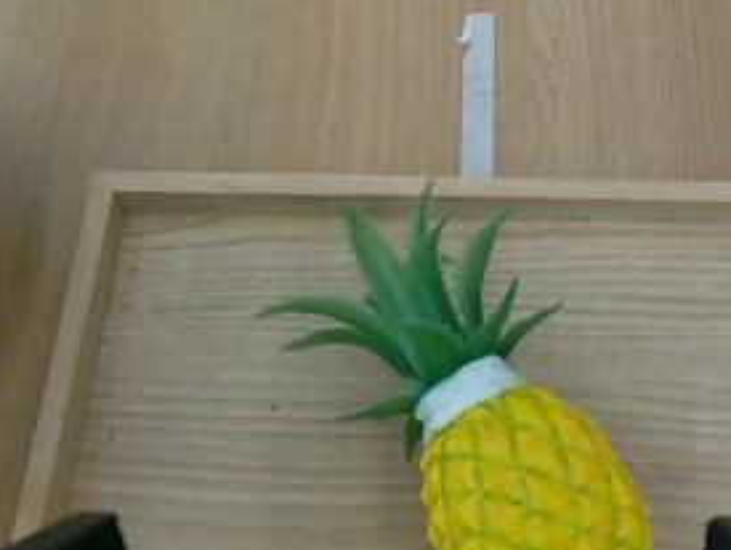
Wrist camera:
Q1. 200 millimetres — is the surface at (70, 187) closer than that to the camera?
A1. no

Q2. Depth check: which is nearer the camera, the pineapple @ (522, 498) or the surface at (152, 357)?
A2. It's the pineapple @ (522, 498).

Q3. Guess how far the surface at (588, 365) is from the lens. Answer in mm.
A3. The surface at (588, 365) sits about 336 millimetres away.

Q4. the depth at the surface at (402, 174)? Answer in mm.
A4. 389 millimetres.

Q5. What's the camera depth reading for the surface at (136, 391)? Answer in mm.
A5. It's roughly 353 millimetres from the lens.

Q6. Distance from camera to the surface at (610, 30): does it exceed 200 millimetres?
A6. yes

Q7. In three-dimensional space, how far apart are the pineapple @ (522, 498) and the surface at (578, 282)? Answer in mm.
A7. Close to 109 millimetres.

